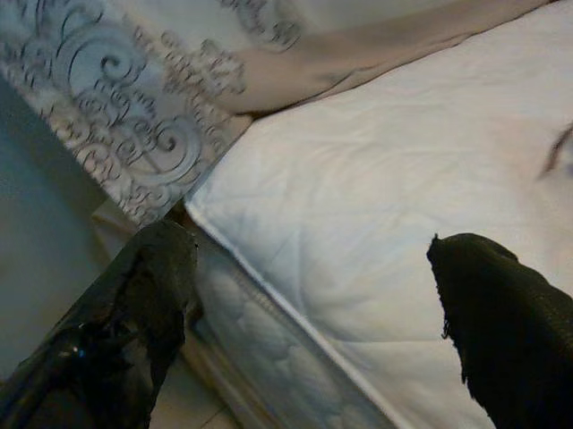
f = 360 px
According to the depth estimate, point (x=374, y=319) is 24.6cm from the camera.
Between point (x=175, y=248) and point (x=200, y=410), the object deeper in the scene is point (x=200, y=410).
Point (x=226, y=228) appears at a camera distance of 33.4cm.
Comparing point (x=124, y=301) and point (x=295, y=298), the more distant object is point (x=295, y=298).
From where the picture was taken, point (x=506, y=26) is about 57.2cm away.
